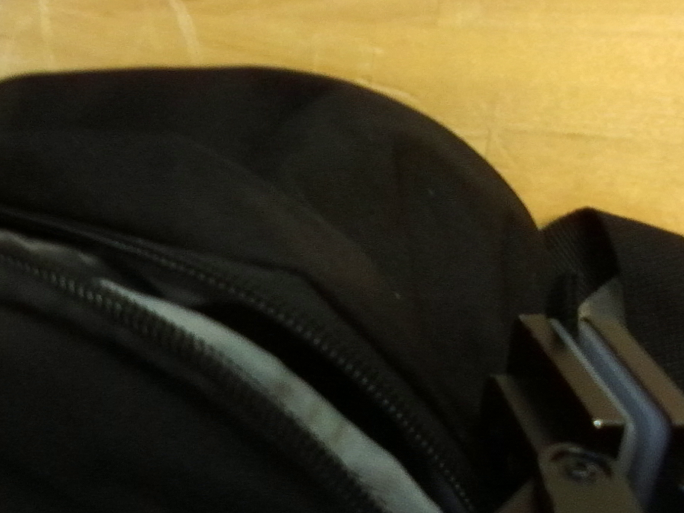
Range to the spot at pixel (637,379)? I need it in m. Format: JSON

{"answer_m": 0.138}

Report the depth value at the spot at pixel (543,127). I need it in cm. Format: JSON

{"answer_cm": 24.3}

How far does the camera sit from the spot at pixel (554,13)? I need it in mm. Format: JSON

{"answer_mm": 236}

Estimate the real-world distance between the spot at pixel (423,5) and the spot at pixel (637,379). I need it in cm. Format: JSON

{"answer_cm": 14.0}

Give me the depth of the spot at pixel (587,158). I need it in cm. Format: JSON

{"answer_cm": 24.5}

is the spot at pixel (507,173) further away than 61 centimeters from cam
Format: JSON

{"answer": false}

